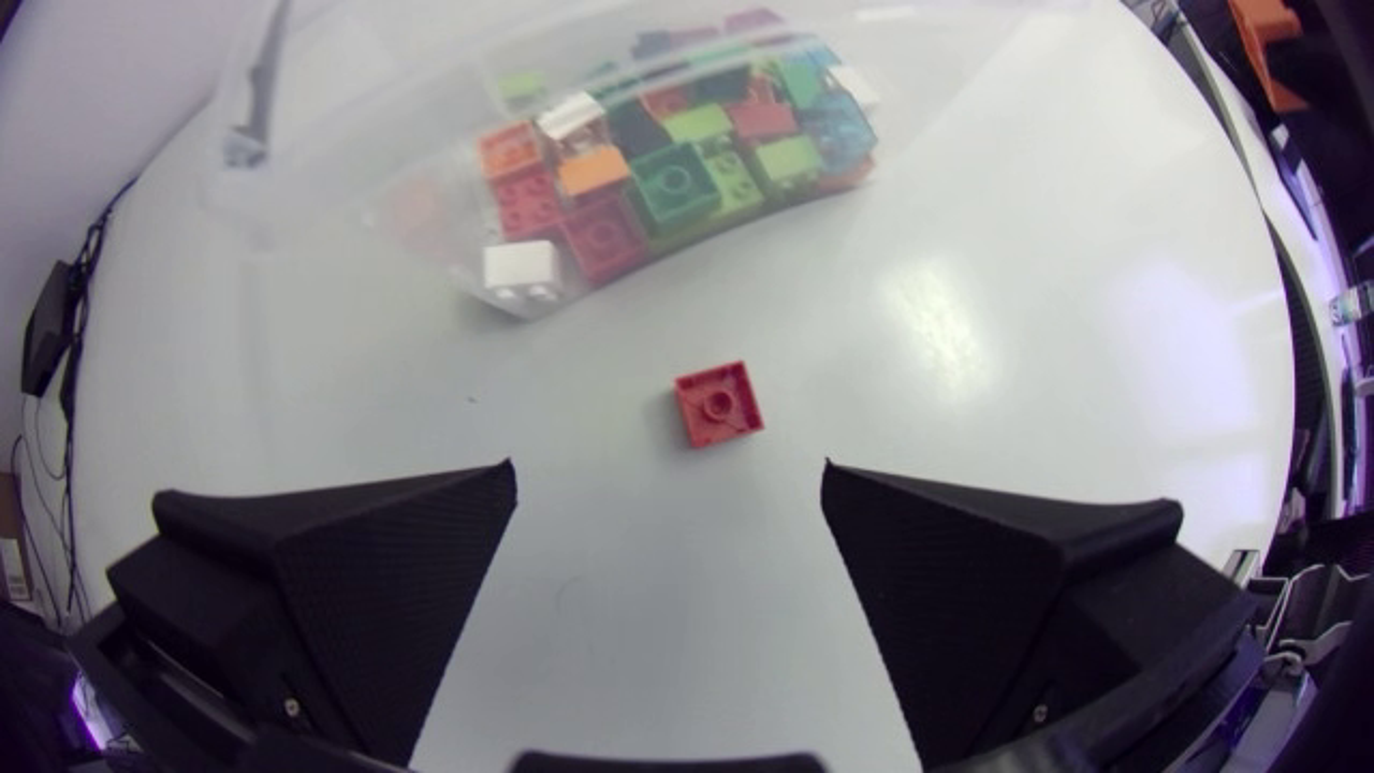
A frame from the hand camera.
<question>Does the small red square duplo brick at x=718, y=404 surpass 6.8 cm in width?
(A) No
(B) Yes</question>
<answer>A</answer>
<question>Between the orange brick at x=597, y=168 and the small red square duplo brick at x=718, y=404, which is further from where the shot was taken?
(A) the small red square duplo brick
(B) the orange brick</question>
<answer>A</answer>
